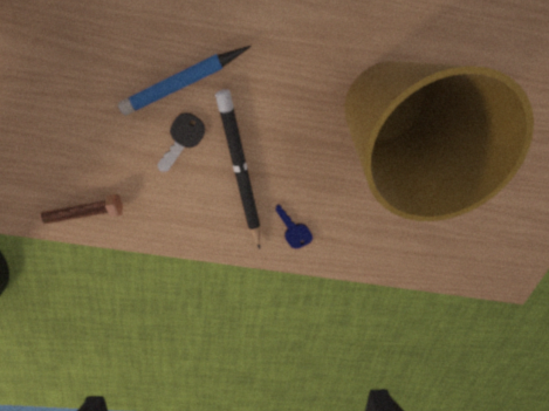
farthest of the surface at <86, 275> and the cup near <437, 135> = the surface at <86, 275>
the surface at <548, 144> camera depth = 29.8 cm
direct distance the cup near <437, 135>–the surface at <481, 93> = 4.6 cm
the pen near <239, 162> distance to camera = 27.1 cm
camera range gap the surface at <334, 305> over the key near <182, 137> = 9.4 cm
